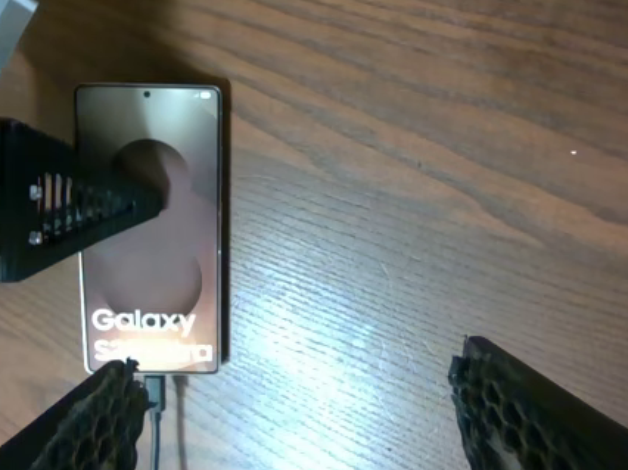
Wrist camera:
How far away does the phone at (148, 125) sit from the point where this was shot (cm)? Just the number.
=> 25.2
To get the tool pointing straight at the phone, which way do I go and by how much (cm)? Just the number. Positive means right and down.
=> -7.1, -0.8
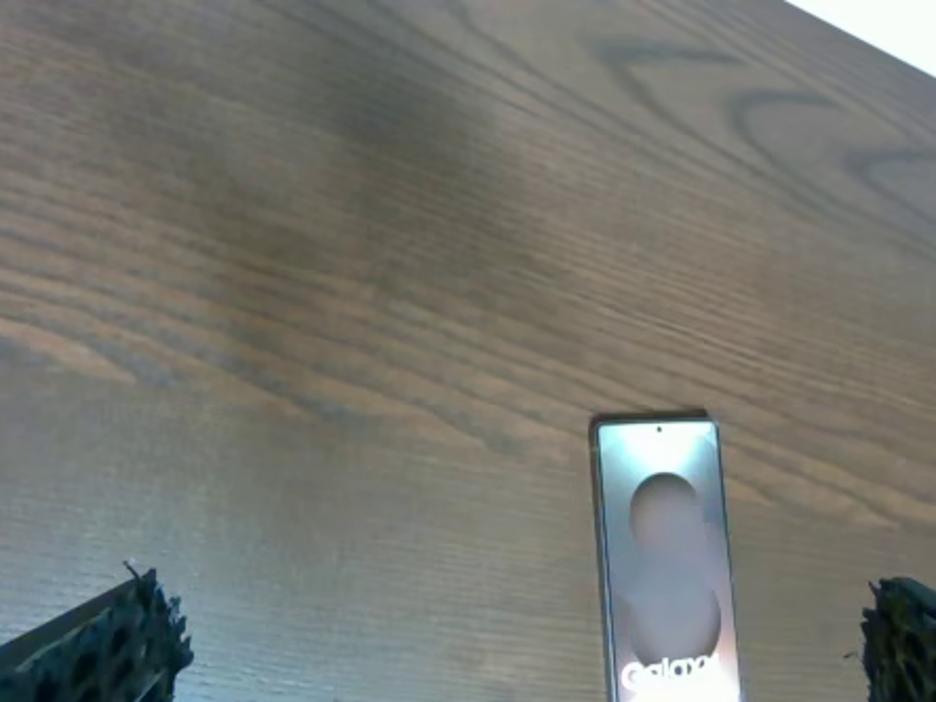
How far away does the phone sit from the point where this was shot (cm)? Just the number.
=> 35.7
